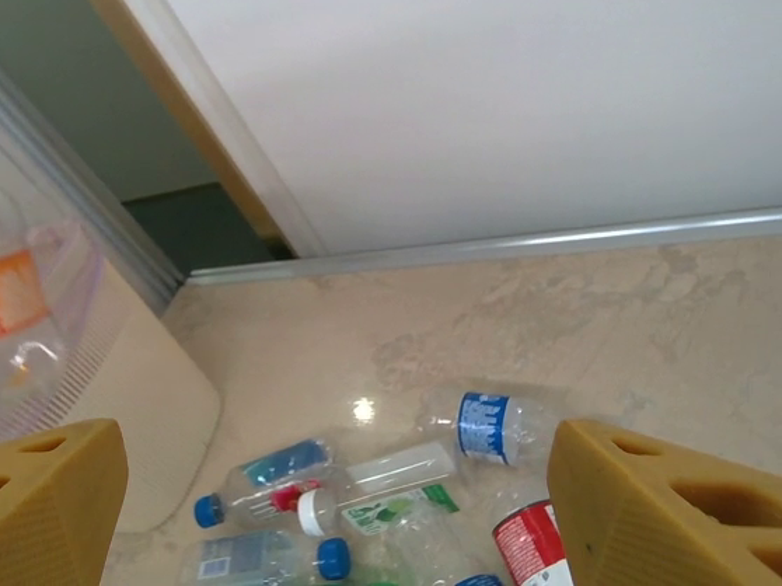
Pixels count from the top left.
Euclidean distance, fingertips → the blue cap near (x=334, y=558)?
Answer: 44.6 centimetres.
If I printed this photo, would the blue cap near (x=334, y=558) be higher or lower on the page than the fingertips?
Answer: Lower.
